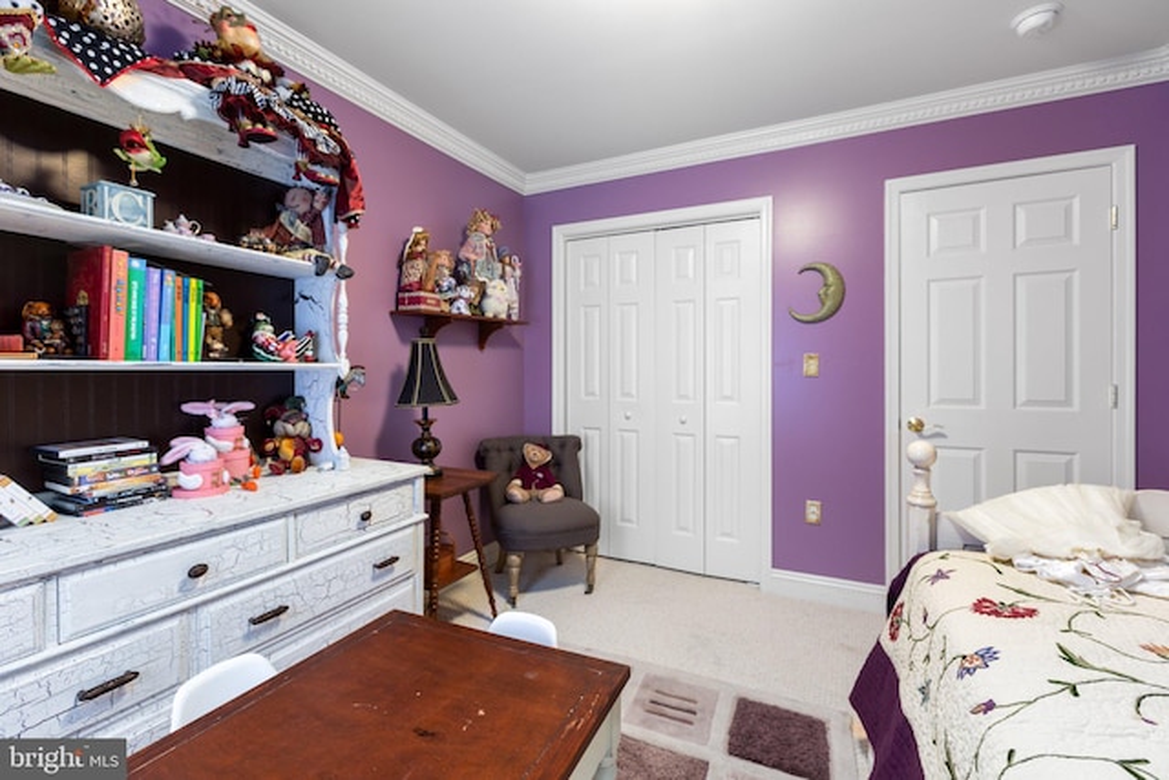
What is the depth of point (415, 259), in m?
2.562
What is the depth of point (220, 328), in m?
1.690
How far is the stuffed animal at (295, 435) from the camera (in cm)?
190.8
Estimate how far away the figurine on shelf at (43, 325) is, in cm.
136.3
